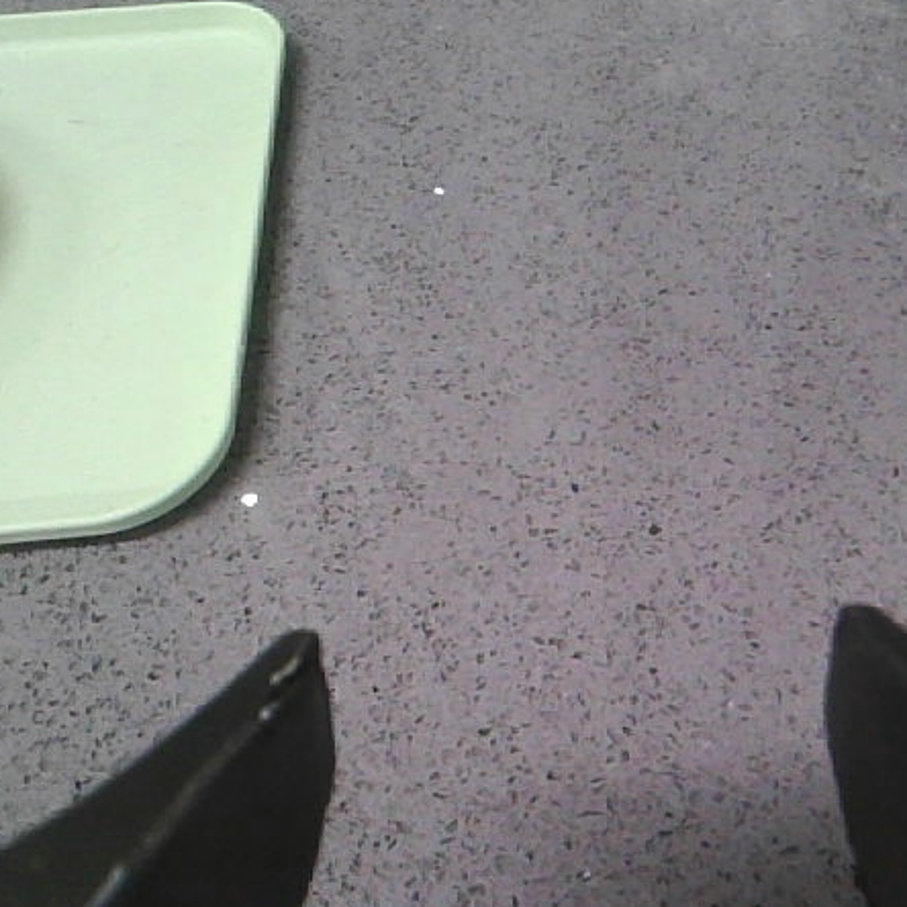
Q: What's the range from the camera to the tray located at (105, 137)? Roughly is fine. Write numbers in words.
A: forty centimetres
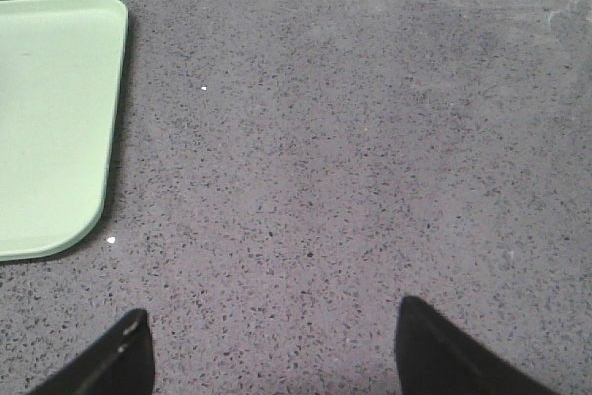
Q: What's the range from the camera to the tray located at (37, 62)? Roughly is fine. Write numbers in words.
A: forty centimetres
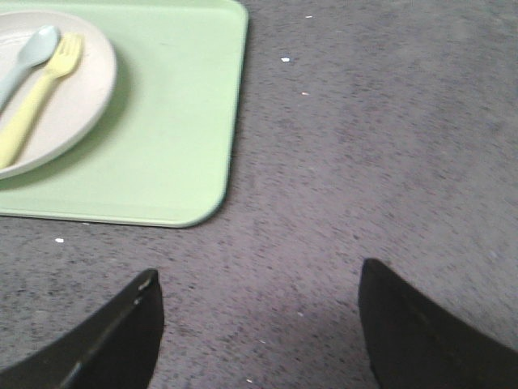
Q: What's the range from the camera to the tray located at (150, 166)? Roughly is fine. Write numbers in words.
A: thirty-two centimetres
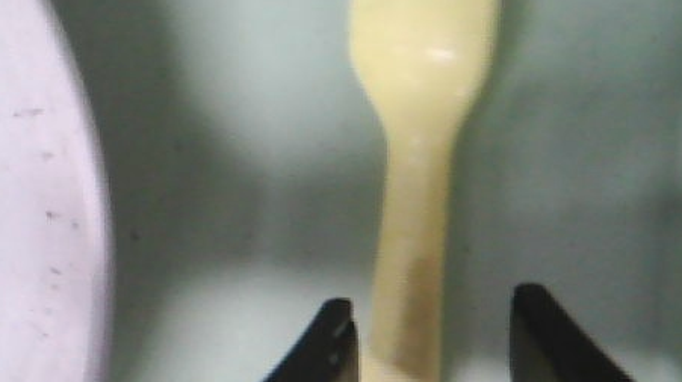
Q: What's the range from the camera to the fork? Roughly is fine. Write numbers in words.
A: twelve centimetres
